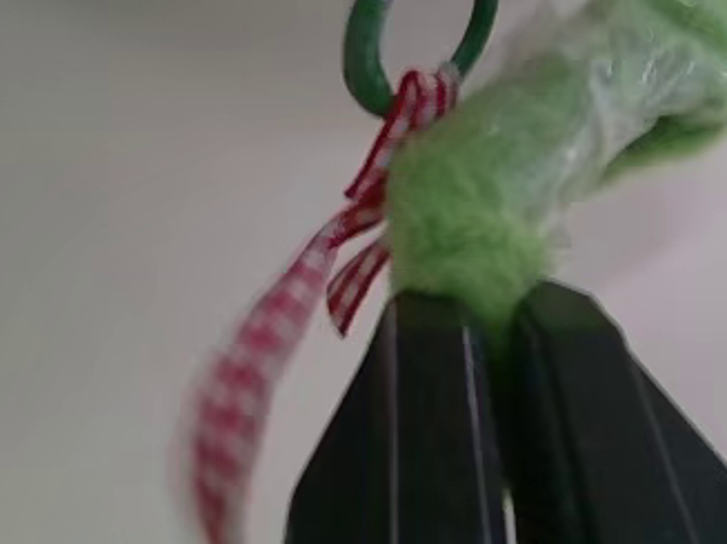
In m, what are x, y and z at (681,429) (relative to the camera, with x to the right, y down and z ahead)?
(0.025, 0.012, 0.069)

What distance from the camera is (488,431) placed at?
0.228 ft

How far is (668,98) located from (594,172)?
0.015m

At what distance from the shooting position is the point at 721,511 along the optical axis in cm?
6.5

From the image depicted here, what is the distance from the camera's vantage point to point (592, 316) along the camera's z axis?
0.261ft

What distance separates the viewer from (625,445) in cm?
6.7

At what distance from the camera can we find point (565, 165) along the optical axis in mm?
97

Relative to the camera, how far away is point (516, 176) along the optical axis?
0.308 ft

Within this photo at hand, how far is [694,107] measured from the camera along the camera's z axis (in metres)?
0.111

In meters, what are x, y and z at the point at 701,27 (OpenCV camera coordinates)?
(0.042, -0.031, 0.107)

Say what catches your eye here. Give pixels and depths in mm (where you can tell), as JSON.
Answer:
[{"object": "small green ring", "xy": [421, 16]}, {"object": "green plush keychain", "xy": [572, 138], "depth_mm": 98}, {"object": "red-checked ribbon", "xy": [272, 349]}]

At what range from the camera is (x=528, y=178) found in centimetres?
9.4
